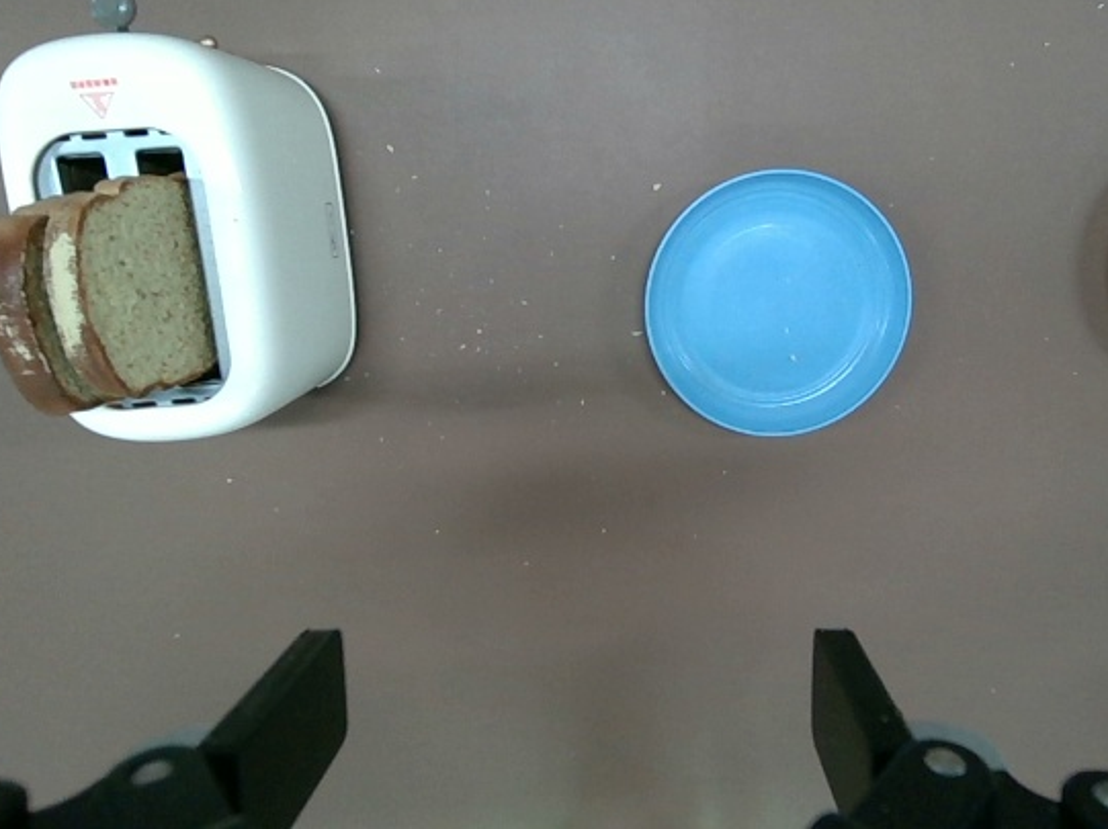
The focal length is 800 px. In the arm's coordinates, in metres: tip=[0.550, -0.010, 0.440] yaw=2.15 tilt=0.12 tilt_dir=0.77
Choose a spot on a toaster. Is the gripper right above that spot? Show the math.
Toaster: at (95, 107)
Spot straight below the gripper: (604, 306)
Gap right in the picture ~ -0.261 m
Gap up in the picture ~ 0.137 m
Picture right, in the arm's axes = (cos(yaw), sin(yaw)) = (cos(2.15), sin(2.15)) = (-0.547, 0.837)
Picture up, in the arm's axes = (-sin(yaw), cos(yaw)) = (-0.837, -0.547)
Move = gap right * picture right + gap up * picture up = -0.261 * (-0.547, 0.837) + 0.137 * (-0.837, -0.547) = (0.028, -0.293) m
Target = tip + move = (0.550, -0.010) + (0.028, -0.293) = (0.578, -0.303) m
Distance to move = sqrt(0.028**2 + (-0.293)**2) = 0.294 m
Lined up (within 0.02 m)? 0.294 >= 0.02, so no
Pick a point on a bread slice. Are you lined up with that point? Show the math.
Bread slice: at (121, 267)
Spot straight below the gripper: (604, 306)
Gap right in the picture ~ -0.232 m
Gap up in the picture ~ 0.058 m
Picture right, in the arm's axes = (cos(yaw), sin(yaw)) = (cos(2.15), sin(2.15)) = (-0.547, 0.837)
Picture up, in the arm's axes = (-sin(yaw), cos(yaw)) = (-0.837, -0.547)
Move = gap right * picture right + gap up * picture up = -0.232 * (-0.547, 0.837) + 0.058 * (-0.837, -0.547) = (0.078, -0.226) m
Target = tip + move = (0.550, -0.010) + (0.078, -0.226) = (0.628, -0.236) m
Distance to move = sqrt(0.078**2 + (-0.226)**2) = 0.239 m
Lined up (within 0.02 m)? 0.239 >= 0.02, so no
